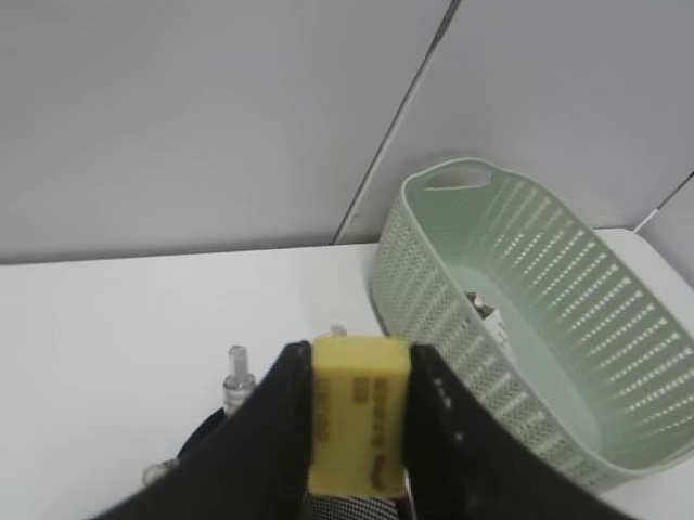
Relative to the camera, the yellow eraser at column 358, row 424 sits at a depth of 4.2 inches.
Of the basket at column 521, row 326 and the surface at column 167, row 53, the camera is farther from the basket at column 521, row 326.
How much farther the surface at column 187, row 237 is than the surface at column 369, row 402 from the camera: 9.9 inches.
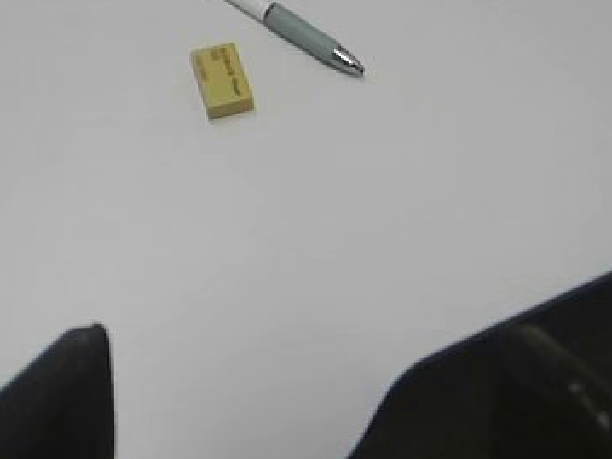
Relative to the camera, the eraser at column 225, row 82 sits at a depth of 14.7 inches.
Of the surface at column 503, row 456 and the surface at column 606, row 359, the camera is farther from the surface at column 606, row 359.
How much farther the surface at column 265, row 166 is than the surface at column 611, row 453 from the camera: 11.2 inches.
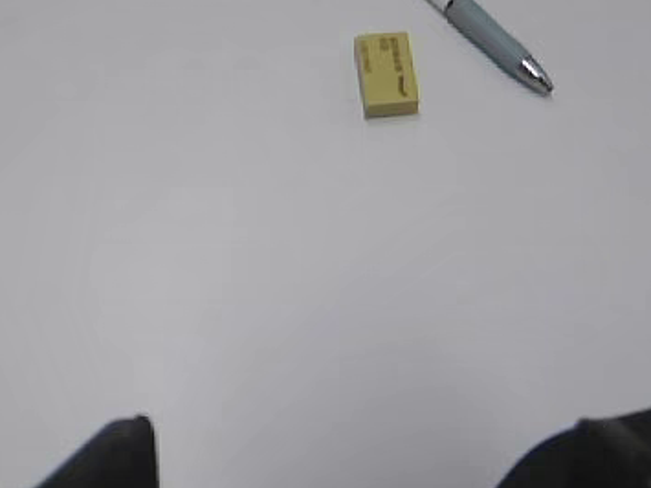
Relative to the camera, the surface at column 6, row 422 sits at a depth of 12.3 inches.
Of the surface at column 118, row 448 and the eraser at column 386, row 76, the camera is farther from the eraser at column 386, row 76.
